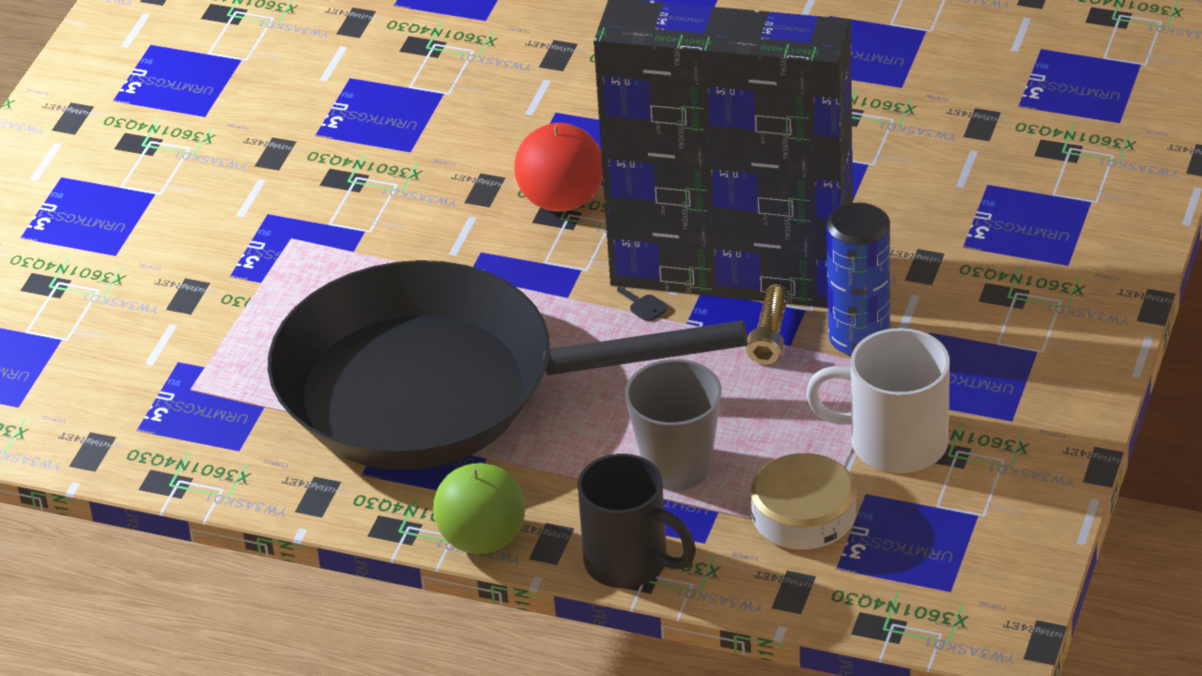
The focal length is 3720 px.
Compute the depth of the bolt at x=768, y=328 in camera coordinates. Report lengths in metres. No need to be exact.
3.2 m.

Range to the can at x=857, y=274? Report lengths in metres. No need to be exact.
3.1 m.

